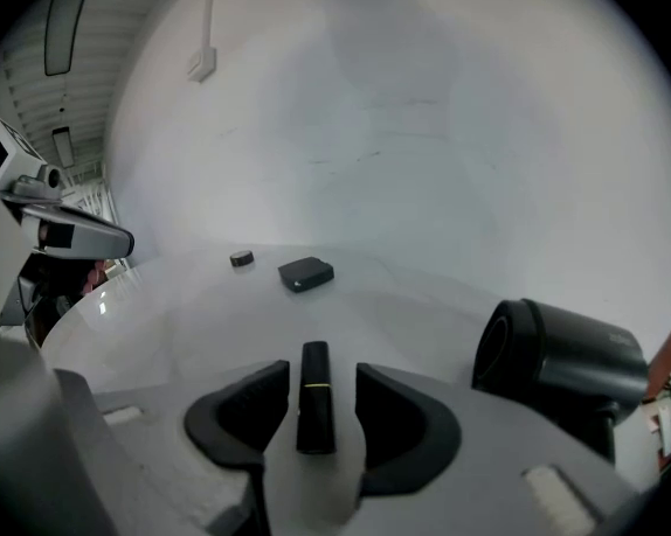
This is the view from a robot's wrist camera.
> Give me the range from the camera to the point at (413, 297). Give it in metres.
0.209 m
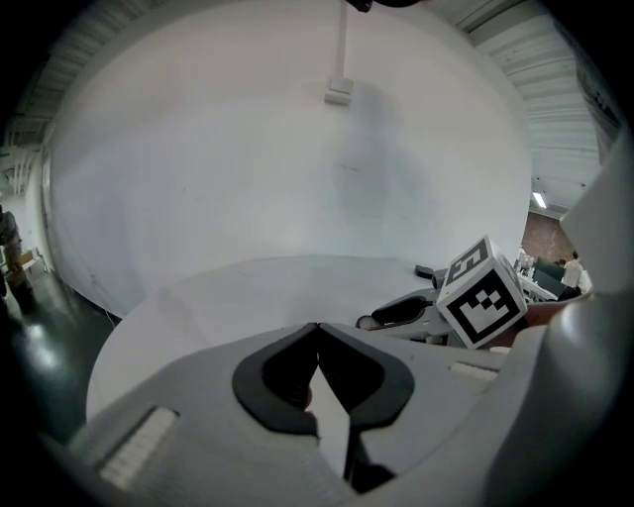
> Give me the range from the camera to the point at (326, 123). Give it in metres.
0.402 m
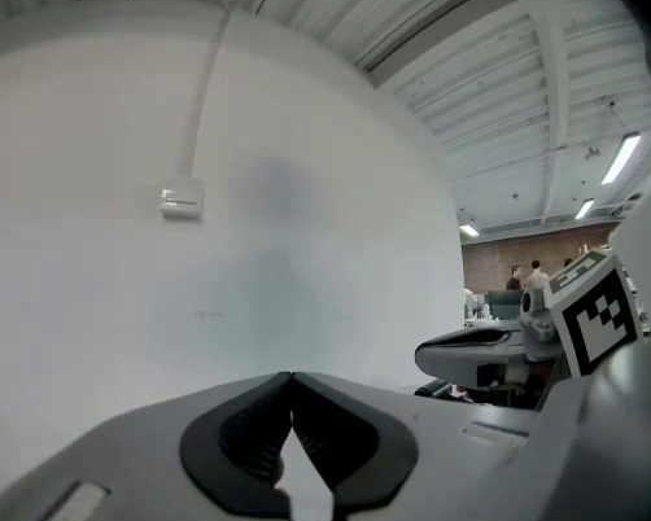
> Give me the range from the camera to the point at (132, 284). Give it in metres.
0.284 m
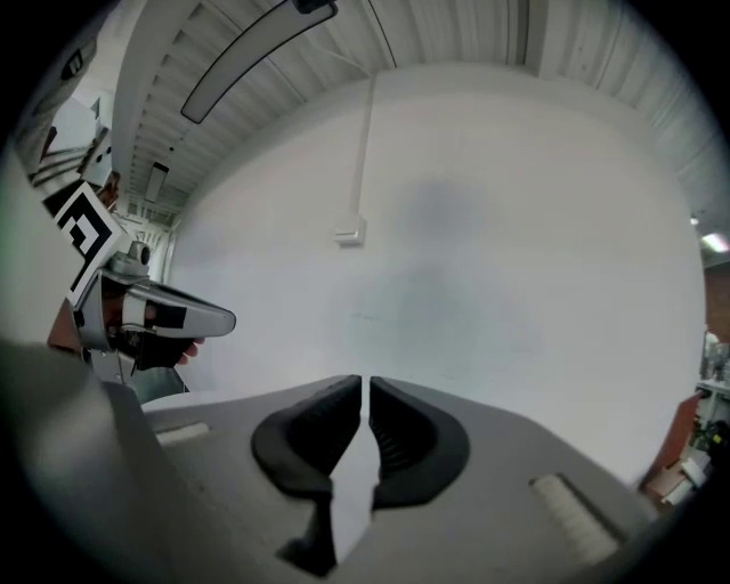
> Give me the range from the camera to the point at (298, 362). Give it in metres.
0.572 m
